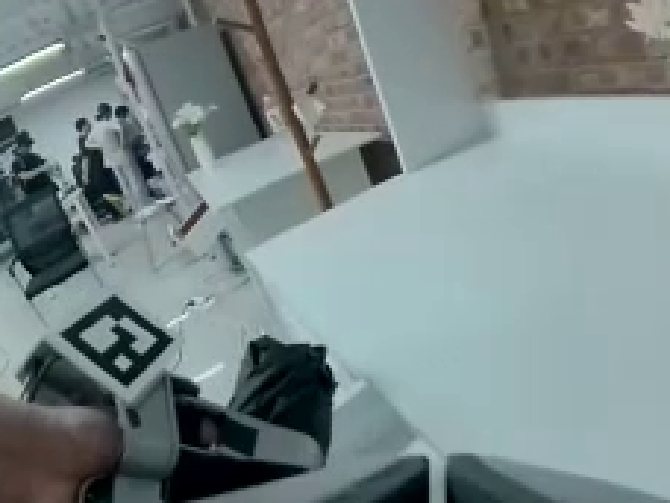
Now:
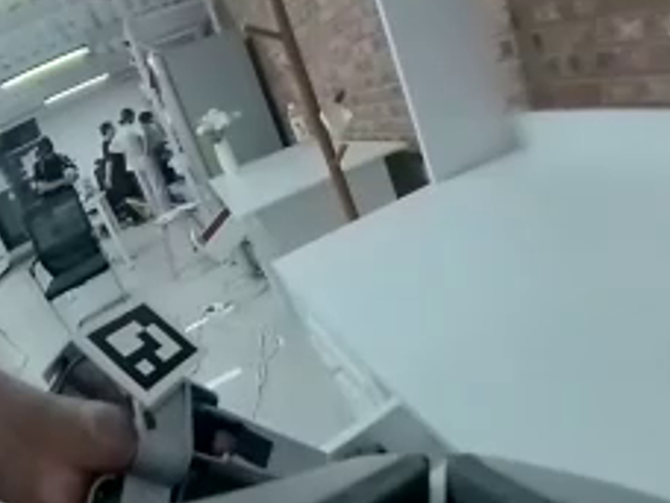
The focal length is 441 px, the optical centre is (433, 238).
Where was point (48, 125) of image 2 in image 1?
[24, 122]
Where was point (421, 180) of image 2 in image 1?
[394, 170]
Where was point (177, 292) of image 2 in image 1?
[158, 288]
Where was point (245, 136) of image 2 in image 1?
[221, 129]
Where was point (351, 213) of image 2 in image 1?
[325, 202]
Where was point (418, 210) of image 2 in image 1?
[391, 199]
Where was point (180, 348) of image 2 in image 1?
[156, 340]
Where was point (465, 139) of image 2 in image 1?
[436, 128]
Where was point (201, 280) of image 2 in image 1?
[181, 275]
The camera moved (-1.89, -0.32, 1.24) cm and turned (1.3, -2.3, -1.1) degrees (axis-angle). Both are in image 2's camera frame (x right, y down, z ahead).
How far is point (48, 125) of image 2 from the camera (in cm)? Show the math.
In image 1: (24, 122)
Lens distortion: too large to triangulate
Depth by eye ≈ 386.2 cm
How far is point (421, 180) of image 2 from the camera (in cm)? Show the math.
In image 1: (394, 170)
Lens distortion: small
Corrected for the turn = (394, 170) rotated by (-1.3, 2.3, 1.1) degrees = (413, 180)
Shift in x = 413 - 421 = -8 px, too small to triangulate
Depth by eye ≈ 155.6 cm
